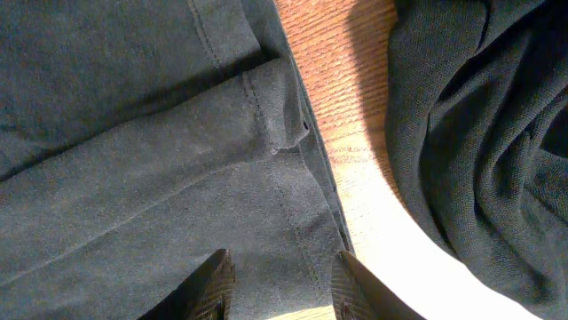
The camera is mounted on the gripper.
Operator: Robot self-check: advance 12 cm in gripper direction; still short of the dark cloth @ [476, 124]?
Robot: No
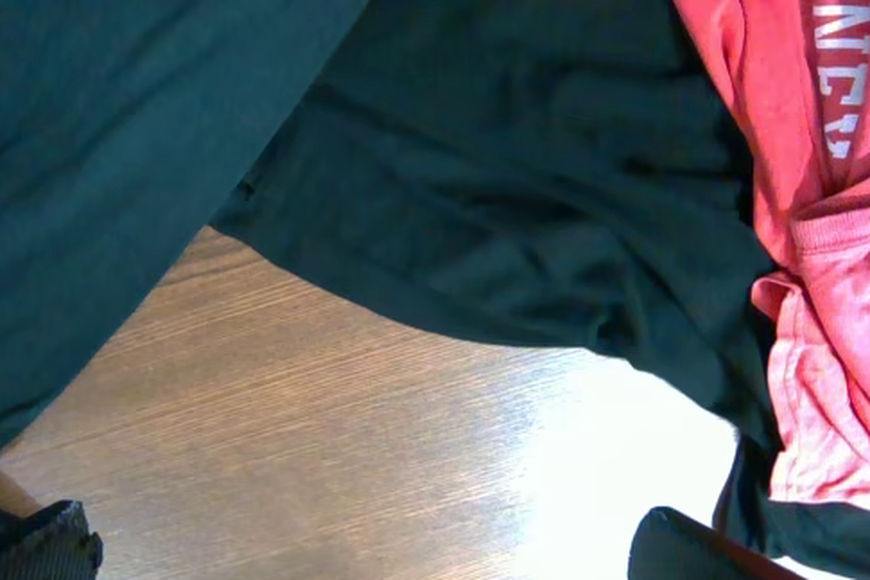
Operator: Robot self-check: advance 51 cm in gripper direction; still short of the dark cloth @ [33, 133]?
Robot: No
